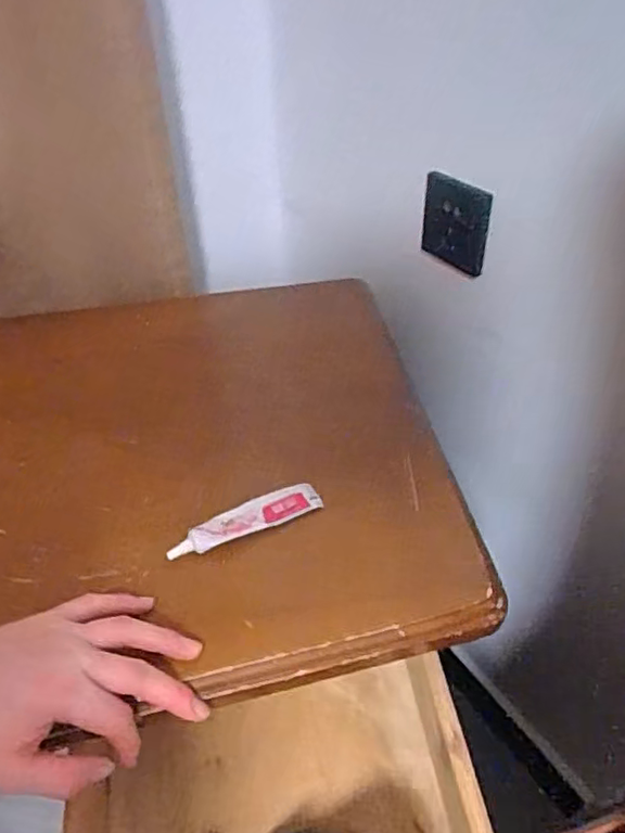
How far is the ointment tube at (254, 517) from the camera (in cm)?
48.6
